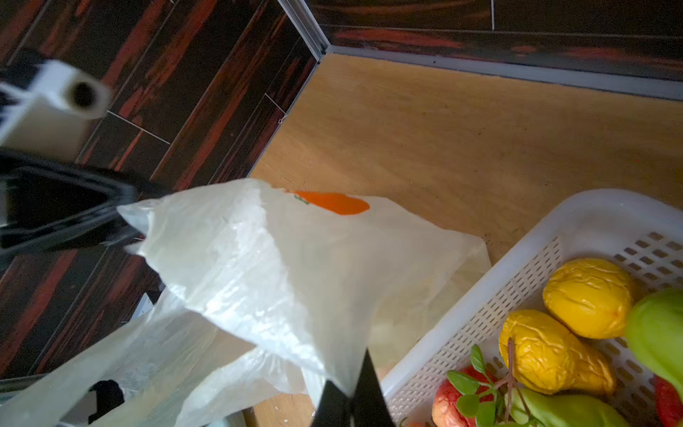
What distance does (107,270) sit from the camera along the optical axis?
55.9 centimetres

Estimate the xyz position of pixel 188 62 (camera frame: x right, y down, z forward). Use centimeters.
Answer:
(-34.2, -29.3, 50.4)

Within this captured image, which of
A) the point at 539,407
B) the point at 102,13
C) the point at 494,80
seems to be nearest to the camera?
the point at 539,407

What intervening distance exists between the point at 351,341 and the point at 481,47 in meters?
0.470

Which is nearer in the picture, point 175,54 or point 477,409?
point 477,409

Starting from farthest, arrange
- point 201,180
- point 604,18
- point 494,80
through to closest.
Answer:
point 201,180 → point 494,80 → point 604,18

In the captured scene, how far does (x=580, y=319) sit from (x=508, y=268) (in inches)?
2.75

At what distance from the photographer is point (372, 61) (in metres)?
0.522

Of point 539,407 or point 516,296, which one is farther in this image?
point 516,296

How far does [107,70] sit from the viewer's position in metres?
0.432

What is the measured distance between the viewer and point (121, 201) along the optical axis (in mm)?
163

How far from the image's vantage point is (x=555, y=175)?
0.958ft

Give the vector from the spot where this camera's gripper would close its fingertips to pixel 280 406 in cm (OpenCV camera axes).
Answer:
(-10.8, 23.7, 27.9)

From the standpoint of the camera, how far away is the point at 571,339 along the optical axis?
20.0 centimetres

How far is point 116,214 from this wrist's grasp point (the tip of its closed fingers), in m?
0.181

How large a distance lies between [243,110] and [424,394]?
664 millimetres

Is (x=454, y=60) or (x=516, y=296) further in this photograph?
(x=454, y=60)

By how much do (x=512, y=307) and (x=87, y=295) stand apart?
842mm

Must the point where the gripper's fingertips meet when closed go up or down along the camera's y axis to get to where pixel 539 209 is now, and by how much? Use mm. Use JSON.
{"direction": "up", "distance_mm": 52}

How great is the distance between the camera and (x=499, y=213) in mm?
308

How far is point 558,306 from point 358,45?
2.007ft

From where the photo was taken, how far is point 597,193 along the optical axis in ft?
0.607

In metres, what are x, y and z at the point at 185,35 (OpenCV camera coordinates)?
(-0.334, -0.333, 0.483)

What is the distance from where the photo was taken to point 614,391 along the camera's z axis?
0.696 feet

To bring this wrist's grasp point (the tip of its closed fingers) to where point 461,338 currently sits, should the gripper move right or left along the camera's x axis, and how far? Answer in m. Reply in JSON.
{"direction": "right", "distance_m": 0.106}

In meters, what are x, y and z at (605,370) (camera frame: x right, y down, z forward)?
(0.216, 0.126, 0.200)

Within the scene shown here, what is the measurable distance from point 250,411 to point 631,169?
0.606m
